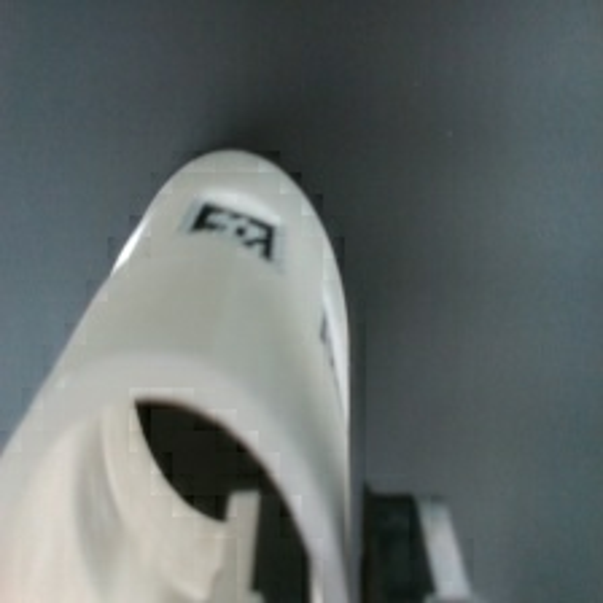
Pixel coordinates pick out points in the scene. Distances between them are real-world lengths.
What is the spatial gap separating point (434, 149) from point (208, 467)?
0.104m

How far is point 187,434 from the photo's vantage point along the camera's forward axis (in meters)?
0.133

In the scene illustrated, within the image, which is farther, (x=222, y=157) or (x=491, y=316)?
(x=491, y=316)

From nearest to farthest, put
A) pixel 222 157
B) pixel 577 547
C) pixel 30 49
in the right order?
pixel 222 157, pixel 30 49, pixel 577 547

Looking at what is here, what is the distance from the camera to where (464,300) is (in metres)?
0.168

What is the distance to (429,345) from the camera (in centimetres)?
17.0

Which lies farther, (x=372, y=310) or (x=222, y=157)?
(x=372, y=310)

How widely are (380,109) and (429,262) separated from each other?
0.038 m

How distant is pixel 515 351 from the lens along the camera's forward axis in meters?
0.171

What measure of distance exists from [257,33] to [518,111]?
9.9 centimetres

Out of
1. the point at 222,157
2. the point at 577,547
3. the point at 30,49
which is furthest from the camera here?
the point at 577,547

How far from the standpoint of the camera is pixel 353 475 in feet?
0.572

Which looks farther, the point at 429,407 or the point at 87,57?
the point at 429,407

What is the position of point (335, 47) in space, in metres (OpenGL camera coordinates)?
(0.011, 0.051, -0.155)

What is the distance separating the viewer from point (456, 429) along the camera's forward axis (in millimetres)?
174

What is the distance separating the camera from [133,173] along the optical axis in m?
0.157

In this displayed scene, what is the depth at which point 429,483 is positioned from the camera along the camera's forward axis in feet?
0.578

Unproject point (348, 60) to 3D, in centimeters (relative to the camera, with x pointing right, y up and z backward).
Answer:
(1.6, 4.9, -15.6)

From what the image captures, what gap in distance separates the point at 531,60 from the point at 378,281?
0.073m

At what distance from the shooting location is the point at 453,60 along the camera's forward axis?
6.20 inches

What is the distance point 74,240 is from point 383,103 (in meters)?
0.118

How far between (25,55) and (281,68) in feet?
0.296

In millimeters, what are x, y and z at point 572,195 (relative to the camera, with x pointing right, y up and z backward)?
(103, 22, -165)
